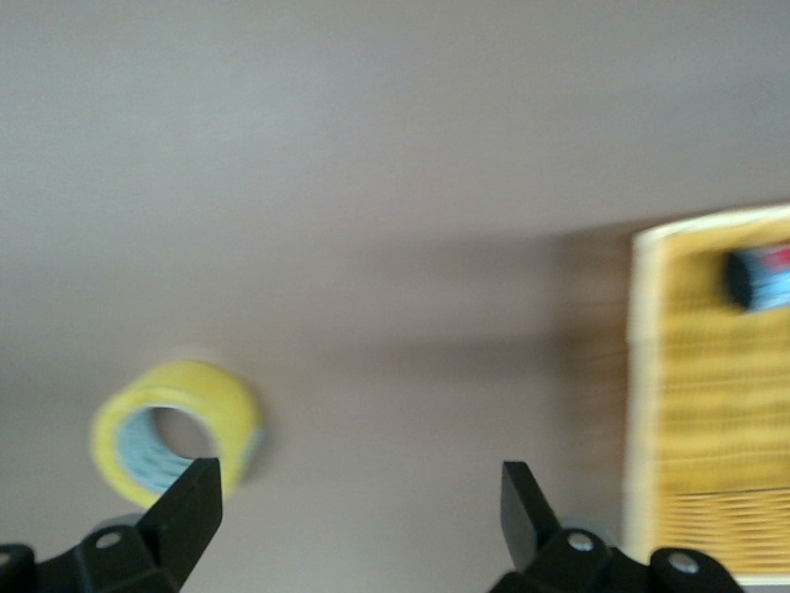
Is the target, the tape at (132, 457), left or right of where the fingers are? left
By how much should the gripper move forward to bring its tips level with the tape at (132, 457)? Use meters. 0.190
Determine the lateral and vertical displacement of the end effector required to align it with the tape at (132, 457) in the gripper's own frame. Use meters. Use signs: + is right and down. -0.189, 0.084
